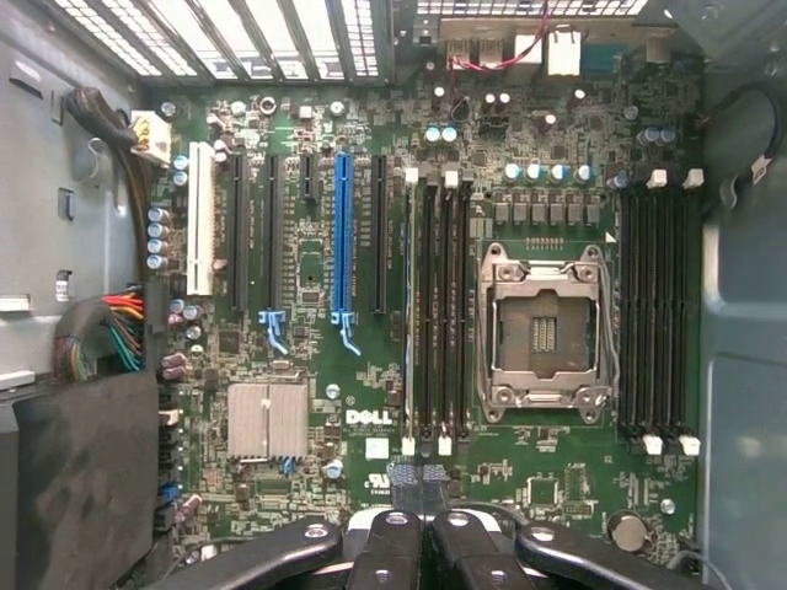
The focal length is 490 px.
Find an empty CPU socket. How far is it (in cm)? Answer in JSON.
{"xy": [541, 326], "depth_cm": 28.0}
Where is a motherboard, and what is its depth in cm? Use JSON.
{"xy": [308, 264], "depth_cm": 28.5}
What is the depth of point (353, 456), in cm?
28.3
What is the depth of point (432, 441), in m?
0.277
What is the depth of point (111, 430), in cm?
22.0
